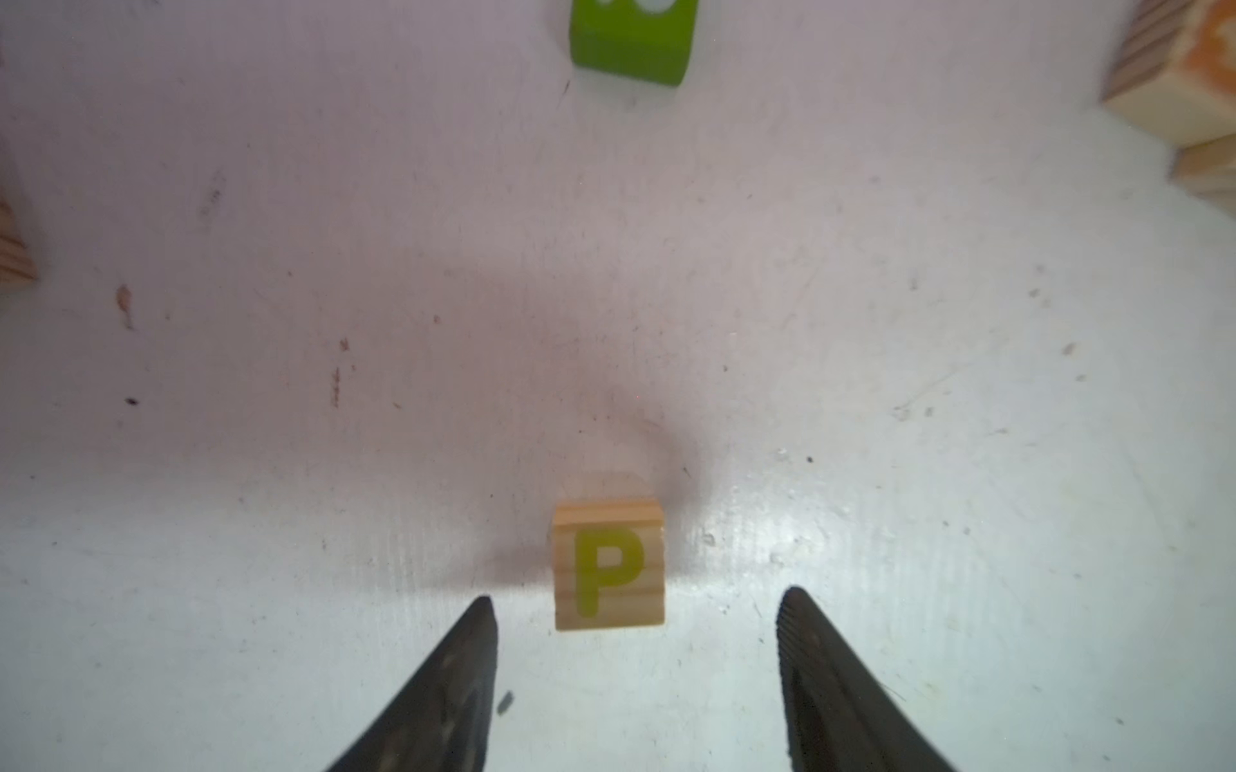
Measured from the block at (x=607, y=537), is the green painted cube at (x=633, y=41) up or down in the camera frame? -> up
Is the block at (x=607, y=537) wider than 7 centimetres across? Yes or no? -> no
